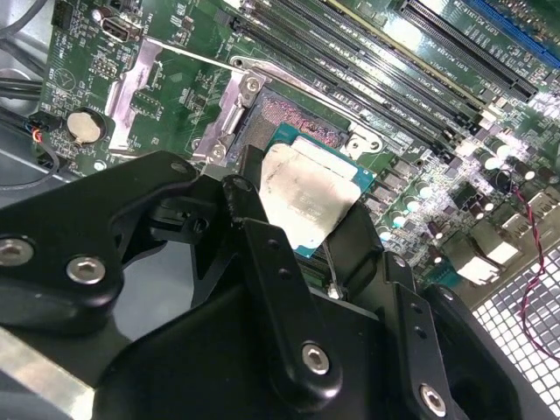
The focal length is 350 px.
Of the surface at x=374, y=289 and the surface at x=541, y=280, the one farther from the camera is the surface at x=541, y=280.
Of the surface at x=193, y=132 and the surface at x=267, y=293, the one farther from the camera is the surface at x=193, y=132.
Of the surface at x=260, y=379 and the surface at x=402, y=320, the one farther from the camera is the surface at x=402, y=320.
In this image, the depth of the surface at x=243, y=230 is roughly 9.0 cm.
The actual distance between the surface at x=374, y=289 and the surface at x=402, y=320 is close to 2.5 cm.
